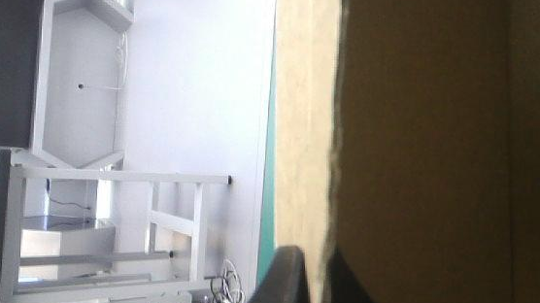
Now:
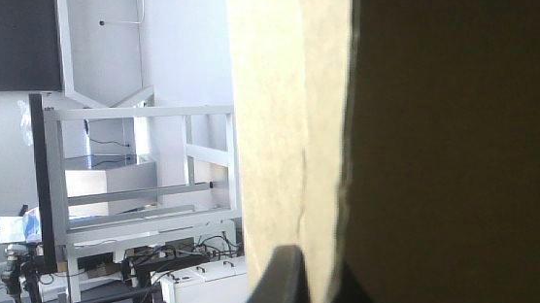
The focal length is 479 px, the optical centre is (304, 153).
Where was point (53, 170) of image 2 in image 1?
[11, 227]
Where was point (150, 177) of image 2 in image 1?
[106, 242]
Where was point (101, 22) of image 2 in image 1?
[80, 86]
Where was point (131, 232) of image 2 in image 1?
[80, 298]
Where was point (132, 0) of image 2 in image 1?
[114, 67]
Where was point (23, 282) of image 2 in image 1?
out of view
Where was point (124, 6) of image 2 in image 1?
[106, 72]
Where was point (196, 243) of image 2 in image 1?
out of view
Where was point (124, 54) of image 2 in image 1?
[99, 118]
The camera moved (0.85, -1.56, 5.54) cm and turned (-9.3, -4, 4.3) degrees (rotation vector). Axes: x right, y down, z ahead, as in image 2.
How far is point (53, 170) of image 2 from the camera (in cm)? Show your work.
Match in image 1: (11, 227)
Lens distortion: small
Corrected for the turn = (11, 227) rotated by (9.3, 4, -4.3) degrees = (62, 167)
Parallax in x = 62 - 53 = 9 px, too small to triangulate
Depth ≈ 208.1 cm
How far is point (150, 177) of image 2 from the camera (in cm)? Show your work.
Match in image 1: (106, 242)
Lens distortion: small
Corrected for the turn = (106, 242) rotated by (9.3, 4, -4.3) degrees = (151, 175)
Parallax in y = 175 - 177 = -2 px, too small to triangulate
Depth ≈ 339.3 cm
